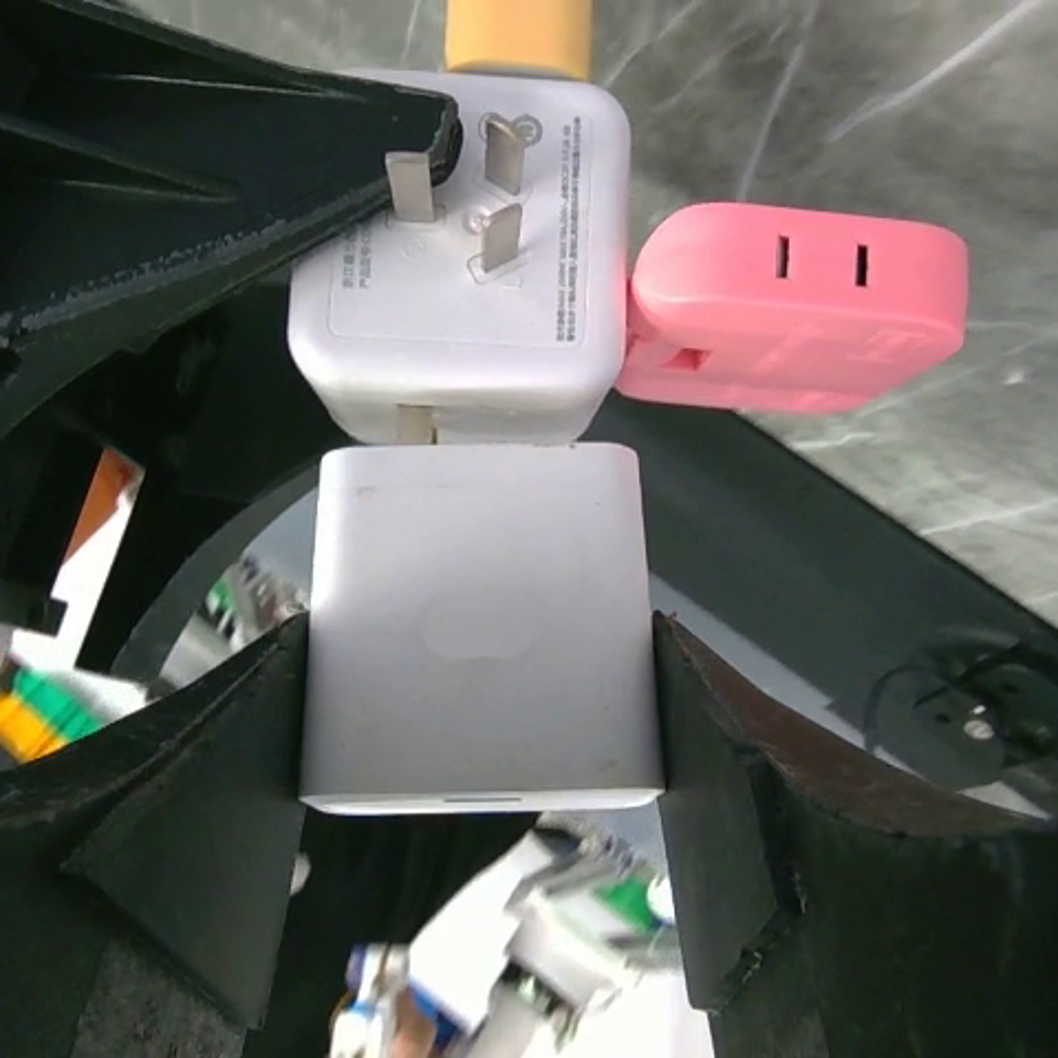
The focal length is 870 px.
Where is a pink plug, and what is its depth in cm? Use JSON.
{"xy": [765, 307], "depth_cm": 13.3}
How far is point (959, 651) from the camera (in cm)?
32.5
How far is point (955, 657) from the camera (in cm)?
32.9
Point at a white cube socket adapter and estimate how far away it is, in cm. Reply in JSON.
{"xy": [481, 655], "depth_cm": 13.4}
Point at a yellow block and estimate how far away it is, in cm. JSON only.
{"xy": [486, 42], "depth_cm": 14.6}
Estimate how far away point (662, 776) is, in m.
0.126
